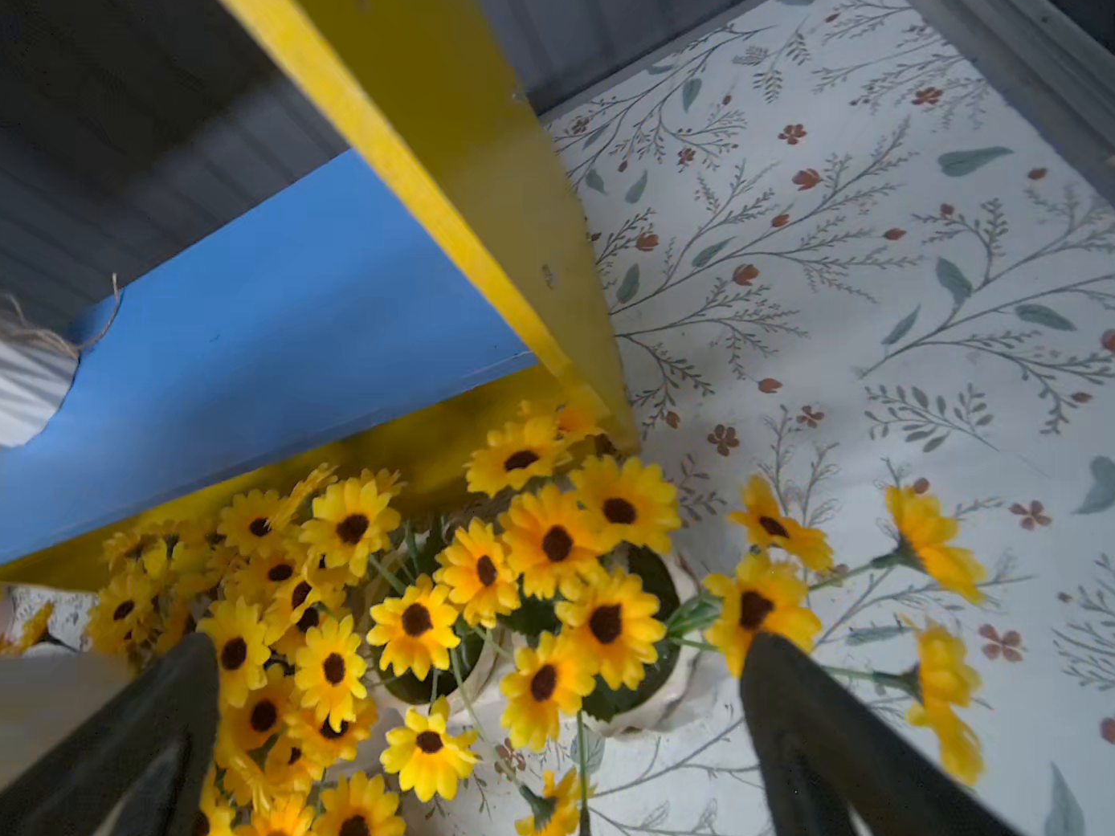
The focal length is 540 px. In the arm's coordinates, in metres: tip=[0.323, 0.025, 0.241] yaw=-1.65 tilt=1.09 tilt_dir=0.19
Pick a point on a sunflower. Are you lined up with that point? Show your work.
Sunflower: pixel (429, 758)
Spot straight below the gripper: (669, 701)
Gap right in the image ~ -0.088 m
Gap up in the image ~ -0.019 m
Image right, in the arm's axes = (cos(yaw), sin(yaw)) = (cos(-1.65), sin(-1.65)) = (-0.079, -0.997)
Image up, in the arm's axes = (-sin(yaw), cos(yaw)) = (0.997, -0.079)
Move = gap right * image right + gap up * image up = -0.088 * (-0.079, -0.997) + (-0.019) * (0.997, -0.079) = (-0.012, 0.089) m
Target = tip + move = (0.323, 0.025) + (-0.012, 0.089) = (0.311, 0.114) m
Distance to move = sqrt((-0.012)**2 + 0.089**2) = 0.090 m
Lined up (within 0.02 m)? 0.090 >= 0.02, so no
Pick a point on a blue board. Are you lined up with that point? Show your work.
Blue board: pixel (312, 326)
Spot straight below the gripper: (669, 701)
Gap right in the image ~ -0.162 m
Gap up in the image ~ 0.174 m
Image right, in the arm's axes = (cos(yaw), sin(yaw)) = (cos(-1.65), sin(-1.65)) = (-0.079, -0.997)
Image up, in the arm's axes = (-sin(yaw), cos(yaw)) = (0.997, -0.079)
Move = gap right * image right + gap up * image up = -0.162 * (-0.079, -0.997) + 0.174 * (0.997, -0.079) = (0.186, 0.148) m
Target = tip + move = (0.323, 0.025) + (0.186, 0.148) = (0.509, 0.173) m
Distance to move = sqrt(0.186**2 + 0.148**2) = 0.238 m
Lined up (within 0.02 m)? 0.238 >= 0.02, so no
